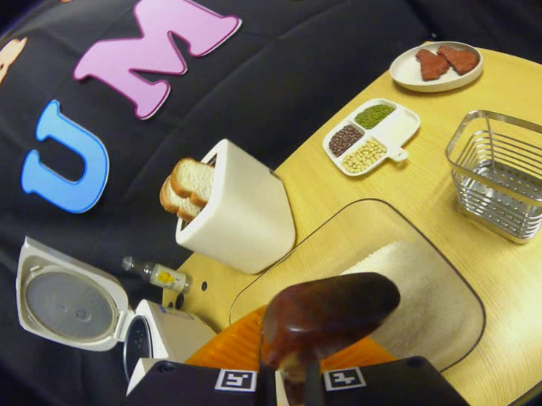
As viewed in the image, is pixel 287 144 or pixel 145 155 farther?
pixel 287 144

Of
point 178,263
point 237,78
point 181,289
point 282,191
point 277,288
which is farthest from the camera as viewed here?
point 178,263

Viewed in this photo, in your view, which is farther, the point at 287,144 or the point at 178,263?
the point at 178,263

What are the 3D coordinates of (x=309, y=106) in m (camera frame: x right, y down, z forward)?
(0.096, -0.283, 0.558)

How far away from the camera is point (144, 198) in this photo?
57.8 cm

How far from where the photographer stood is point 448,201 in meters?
0.208

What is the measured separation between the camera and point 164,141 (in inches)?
20.50

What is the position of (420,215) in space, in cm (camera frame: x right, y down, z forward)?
(16.9, 1.6, 23.1)

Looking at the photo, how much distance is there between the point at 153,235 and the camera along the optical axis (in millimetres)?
632

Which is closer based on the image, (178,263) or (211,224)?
(211,224)

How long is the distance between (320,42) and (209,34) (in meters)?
0.278

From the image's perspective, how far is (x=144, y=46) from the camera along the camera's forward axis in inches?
14.58

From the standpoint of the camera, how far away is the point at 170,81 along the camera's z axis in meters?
0.445

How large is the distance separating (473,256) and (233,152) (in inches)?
14.97

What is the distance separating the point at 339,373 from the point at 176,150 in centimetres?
58.7

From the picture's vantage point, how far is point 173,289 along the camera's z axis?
0.533 m

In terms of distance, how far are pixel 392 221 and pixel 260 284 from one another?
0.782ft

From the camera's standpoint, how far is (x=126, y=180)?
537mm

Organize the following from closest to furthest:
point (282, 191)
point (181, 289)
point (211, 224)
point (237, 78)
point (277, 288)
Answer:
point (211, 224)
point (277, 288)
point (282, 191)
point (237, 78)
point (181, 289)

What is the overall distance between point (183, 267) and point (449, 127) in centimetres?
73.0

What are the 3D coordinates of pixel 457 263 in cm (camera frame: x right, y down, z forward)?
(17.7, 6.7, 16.8)

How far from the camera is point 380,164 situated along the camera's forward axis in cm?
31.6

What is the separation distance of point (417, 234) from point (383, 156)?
0.458ft
